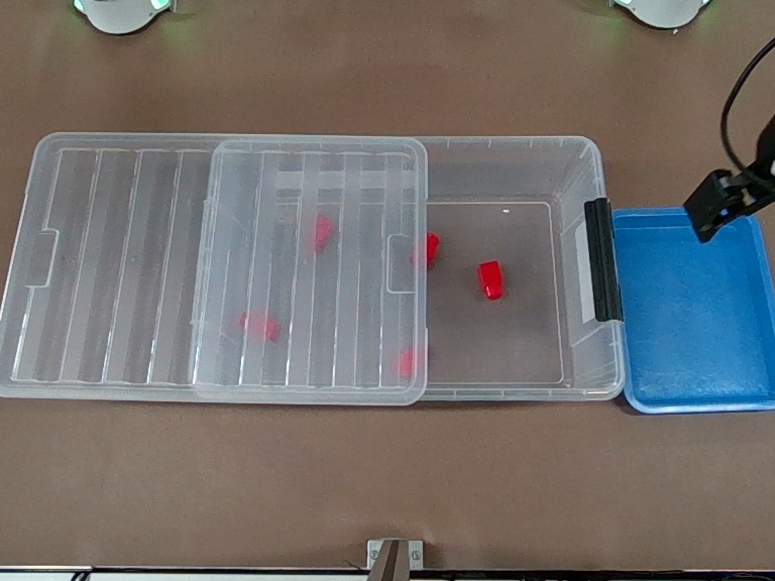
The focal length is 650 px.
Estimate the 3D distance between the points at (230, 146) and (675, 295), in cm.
77.0
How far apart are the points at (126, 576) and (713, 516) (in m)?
0.884
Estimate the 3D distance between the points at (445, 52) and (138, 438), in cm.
87.9
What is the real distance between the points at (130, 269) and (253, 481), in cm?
37.8
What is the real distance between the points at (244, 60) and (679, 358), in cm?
95.9
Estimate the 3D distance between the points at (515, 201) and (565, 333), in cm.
24.8
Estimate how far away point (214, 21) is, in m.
1.314
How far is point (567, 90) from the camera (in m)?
1.248
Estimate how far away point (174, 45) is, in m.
1.293
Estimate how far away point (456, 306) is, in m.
1.102
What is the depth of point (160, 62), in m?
1.283
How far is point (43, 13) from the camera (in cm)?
131.7
